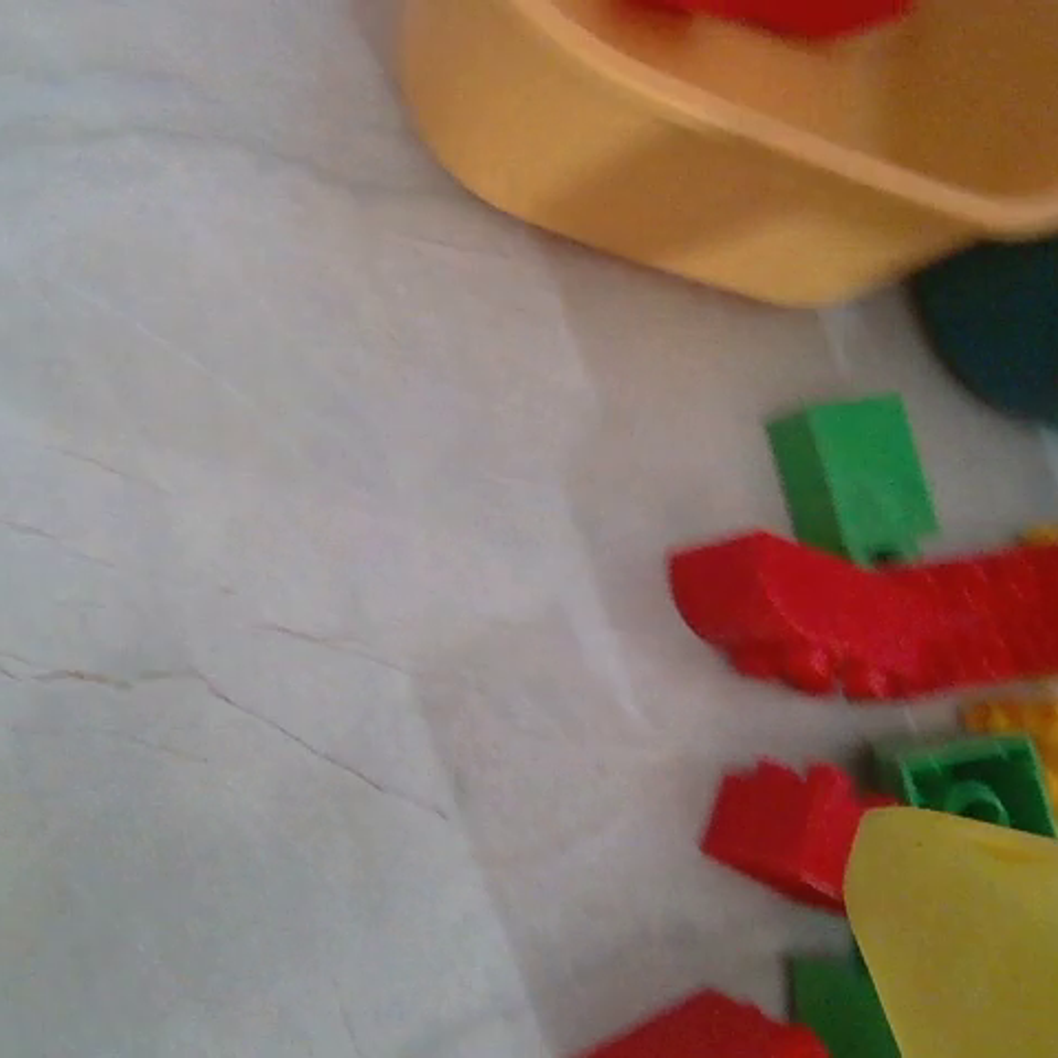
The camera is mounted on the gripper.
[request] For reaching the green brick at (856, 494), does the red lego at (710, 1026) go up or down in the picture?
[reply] up
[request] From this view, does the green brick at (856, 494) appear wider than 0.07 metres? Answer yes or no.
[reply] no
